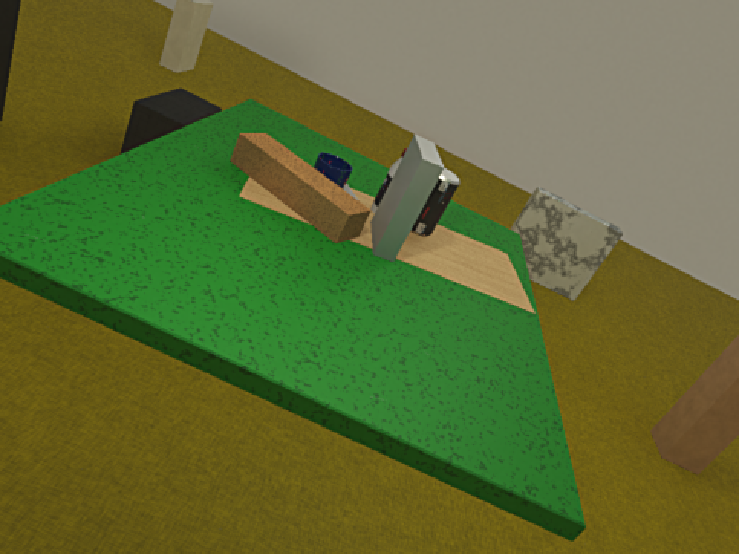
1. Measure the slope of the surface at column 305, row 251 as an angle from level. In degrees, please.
0
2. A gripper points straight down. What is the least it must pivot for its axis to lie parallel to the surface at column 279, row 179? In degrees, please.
0
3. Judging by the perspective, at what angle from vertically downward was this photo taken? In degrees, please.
62
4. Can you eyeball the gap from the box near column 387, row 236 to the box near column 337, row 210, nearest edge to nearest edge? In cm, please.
2.5
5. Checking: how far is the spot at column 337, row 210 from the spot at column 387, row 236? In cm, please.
9.0
